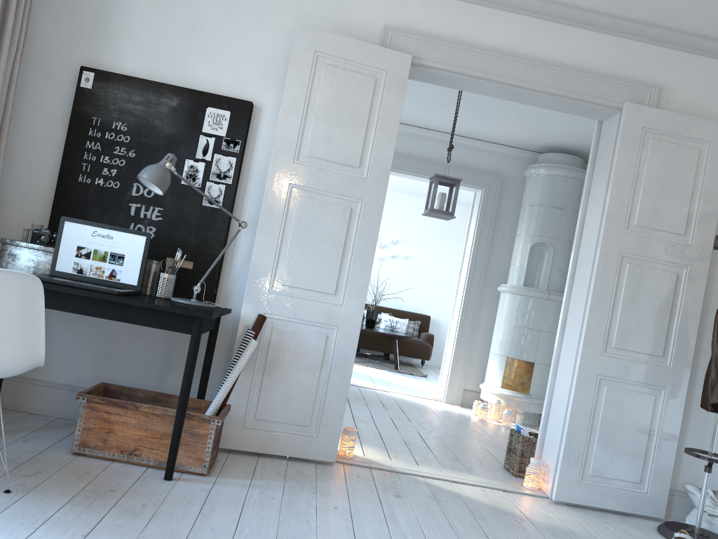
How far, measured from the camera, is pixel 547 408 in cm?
391

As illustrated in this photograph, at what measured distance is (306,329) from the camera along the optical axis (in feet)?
11.2

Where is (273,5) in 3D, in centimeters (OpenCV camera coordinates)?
(-48, -156, 353)

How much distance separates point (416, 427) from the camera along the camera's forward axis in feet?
16.5

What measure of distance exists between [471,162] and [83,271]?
4611mm

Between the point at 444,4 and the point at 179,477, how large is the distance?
2924 mm

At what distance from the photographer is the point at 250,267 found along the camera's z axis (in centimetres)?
334

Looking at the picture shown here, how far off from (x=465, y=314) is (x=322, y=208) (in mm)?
3555

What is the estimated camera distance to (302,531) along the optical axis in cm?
247

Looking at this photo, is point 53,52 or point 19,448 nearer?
point 19,448

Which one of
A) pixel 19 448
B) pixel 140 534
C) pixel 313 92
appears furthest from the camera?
pixel 313 92

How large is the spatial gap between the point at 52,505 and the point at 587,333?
280 cm

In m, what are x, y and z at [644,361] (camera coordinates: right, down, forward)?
(1.65, 0.47, 3.59)

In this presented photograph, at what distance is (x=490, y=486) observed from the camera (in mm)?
3620

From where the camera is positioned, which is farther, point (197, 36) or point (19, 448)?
point (197, 36)

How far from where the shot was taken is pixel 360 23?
3.57 meters

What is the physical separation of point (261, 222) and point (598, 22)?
2264mm

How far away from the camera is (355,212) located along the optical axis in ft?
11.4

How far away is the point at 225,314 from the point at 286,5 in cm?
180

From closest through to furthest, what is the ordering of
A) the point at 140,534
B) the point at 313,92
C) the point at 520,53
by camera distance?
the point at 140,534, the point at 313,92, the point at 520,53

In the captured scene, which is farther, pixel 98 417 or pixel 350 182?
pixel 350 182

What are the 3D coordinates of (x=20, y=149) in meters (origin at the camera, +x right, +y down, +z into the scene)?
(-1.86, -0.72, 3.42)

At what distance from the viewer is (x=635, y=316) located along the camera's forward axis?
3588mm
